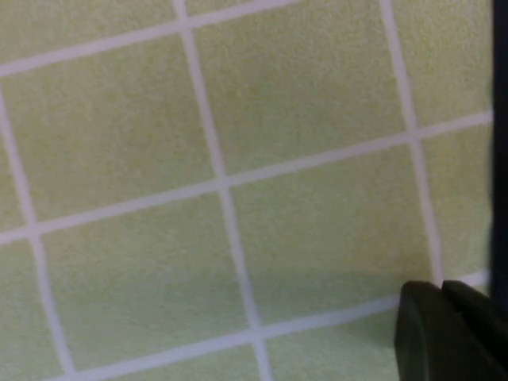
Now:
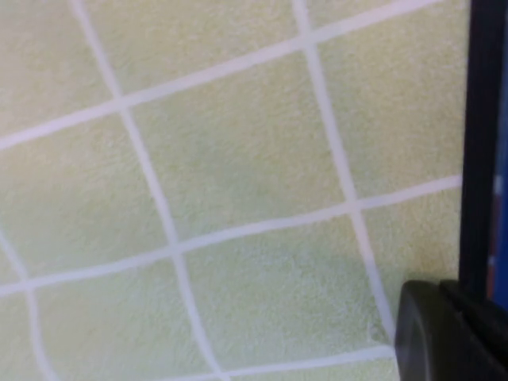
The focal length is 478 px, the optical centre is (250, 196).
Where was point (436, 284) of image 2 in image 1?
on the gripper
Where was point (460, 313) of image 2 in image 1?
on the gripper
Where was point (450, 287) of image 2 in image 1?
on the gripper
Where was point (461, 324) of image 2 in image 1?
on the gripper
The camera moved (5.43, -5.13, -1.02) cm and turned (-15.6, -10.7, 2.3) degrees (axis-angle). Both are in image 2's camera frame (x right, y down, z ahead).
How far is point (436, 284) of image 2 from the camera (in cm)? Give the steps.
Match in image 1: it moves with the camera, so can't triangulate
Estimated depth ≈ 11.2 cm
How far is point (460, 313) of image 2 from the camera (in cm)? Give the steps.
Match in image 1: it moves with the camera, so can't triangulate
Estimated depth ≈ 9.4 cm
